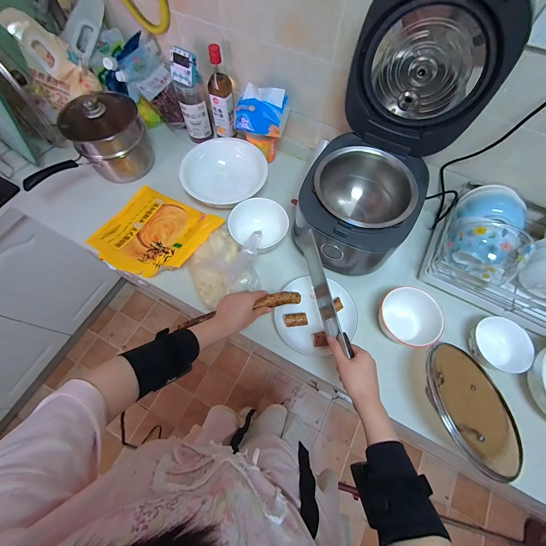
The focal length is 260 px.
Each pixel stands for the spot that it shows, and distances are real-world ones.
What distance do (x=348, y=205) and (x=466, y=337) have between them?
0.42m

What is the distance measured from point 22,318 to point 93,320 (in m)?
0.38

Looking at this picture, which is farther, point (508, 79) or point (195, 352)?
point (508, 79)

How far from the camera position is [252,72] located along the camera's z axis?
711 millimetres

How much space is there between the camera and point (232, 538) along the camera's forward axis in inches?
9.10

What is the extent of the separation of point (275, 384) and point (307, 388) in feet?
0.51

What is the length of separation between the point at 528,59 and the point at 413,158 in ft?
0.76

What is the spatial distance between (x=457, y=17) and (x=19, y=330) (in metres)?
1.53

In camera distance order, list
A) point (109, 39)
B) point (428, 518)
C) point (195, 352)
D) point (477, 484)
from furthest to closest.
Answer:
point (477, 484)
point (109, 39)
point (195, 352)
point (428, 518)

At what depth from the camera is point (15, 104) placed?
69.2 centimetres

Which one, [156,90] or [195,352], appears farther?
[156,90]

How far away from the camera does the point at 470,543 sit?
104.6 cm

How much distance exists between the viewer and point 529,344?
1.915 ft

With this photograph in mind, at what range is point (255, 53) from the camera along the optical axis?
0.67m

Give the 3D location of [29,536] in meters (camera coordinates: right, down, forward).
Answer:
(-0.169, 0.183, 0.183)

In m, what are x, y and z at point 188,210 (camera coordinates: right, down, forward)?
(-0.241, -0.180, 0.754)

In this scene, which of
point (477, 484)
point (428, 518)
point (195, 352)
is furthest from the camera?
point (477, 484)

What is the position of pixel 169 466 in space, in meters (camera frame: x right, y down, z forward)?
(-0.136, 0.253, 0.347)

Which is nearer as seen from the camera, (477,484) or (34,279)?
(34,279)

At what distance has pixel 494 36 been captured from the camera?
41.1cm

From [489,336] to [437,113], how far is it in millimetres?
516

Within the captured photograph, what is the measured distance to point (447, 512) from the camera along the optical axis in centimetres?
110.7

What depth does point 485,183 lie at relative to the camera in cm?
65.2
